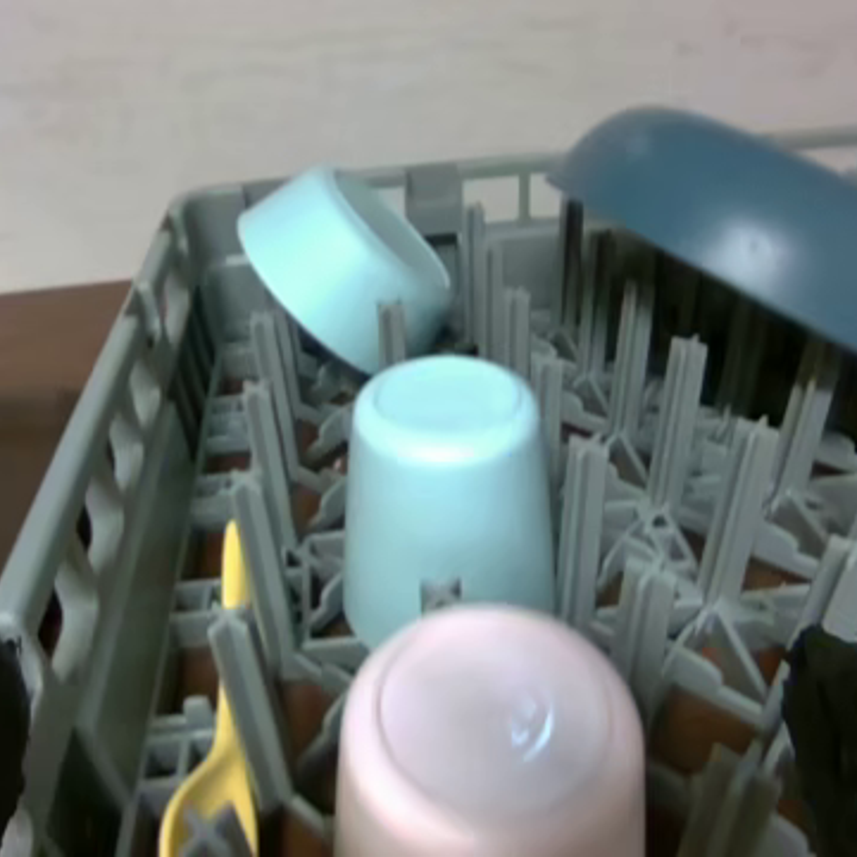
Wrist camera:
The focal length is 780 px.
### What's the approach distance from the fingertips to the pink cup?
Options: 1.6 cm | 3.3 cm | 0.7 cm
3.3 cm

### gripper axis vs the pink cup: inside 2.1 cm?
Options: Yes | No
No

